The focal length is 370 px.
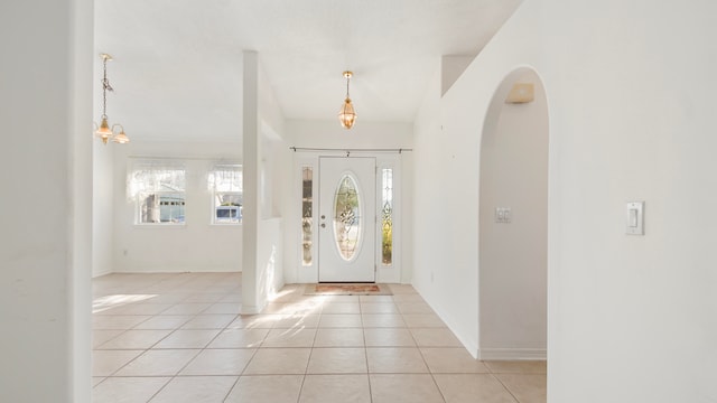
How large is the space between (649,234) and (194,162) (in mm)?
6749

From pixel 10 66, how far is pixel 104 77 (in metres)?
3.65

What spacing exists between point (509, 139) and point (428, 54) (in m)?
1.62

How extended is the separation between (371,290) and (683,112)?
4.52 m

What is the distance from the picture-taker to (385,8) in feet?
10.1

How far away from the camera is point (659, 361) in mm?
1120

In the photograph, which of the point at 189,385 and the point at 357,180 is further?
the point at 357,180

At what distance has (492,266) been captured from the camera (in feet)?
9.05

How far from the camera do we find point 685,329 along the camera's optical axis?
103 cm

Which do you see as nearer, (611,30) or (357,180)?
(611,30)

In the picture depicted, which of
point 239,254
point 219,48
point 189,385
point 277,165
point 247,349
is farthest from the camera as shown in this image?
point 239,254

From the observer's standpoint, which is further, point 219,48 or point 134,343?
point 219,48

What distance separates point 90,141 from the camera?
1373 mm

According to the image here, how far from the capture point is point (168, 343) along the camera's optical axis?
316 cm

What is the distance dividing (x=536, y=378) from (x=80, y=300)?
8.66 feet

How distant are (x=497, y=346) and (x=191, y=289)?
4.27m

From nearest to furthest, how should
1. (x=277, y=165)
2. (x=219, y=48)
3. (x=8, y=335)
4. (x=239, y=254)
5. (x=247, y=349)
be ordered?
1. (x=8, y=335)
2. (x=247, y=349)
3. (x=219, y=48)
4. (x=277, y=165)
5. (x=239, y=254)

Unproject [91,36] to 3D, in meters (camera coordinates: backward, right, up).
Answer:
(-1.38, -1.01, 0.62)

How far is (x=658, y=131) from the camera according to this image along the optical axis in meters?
1.12

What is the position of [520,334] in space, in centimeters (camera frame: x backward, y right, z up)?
(-278, 123, -101)

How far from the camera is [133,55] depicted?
12.8 feet

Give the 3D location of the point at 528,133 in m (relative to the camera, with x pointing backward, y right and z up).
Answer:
(-2.78, 1.29, 0.51)

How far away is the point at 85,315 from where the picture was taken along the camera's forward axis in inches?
51.9
